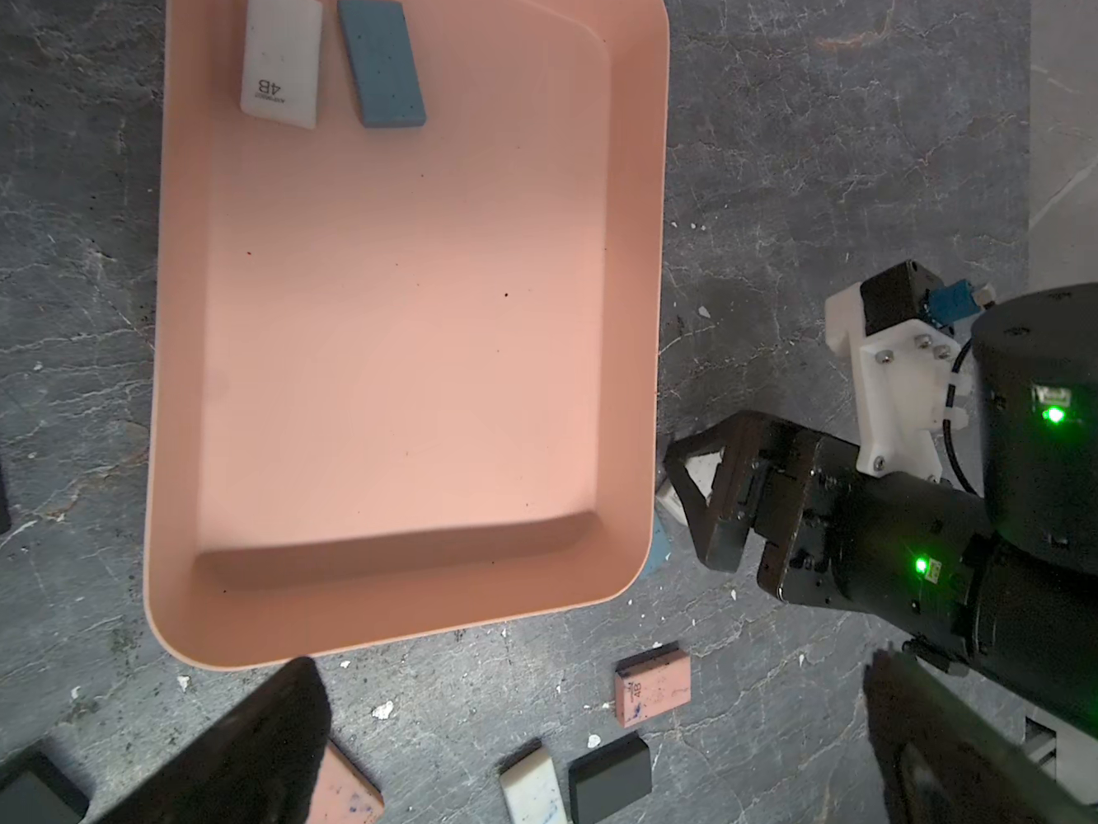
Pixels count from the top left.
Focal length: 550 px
If the dark grey eraser near <609, 776> were nudged slightly to the left in the image, would the gap between it and the blue eraser near <373, 20> in the photo shrink?
yes

Horizontally in the camera view, the space between the white eraser near <284, 16> and the dark grey eraser near <609, 776> lies on which side of the dark grey eraser near <609, 776>, left or right?
left

Plotting raw top-origin pixel (x, y) centers on a standard y-up chart, which point sits nearer the chart's bottom, the blue eraser near <373, 20> or the dark grey eraser near <609, 776>?
the blue eraser

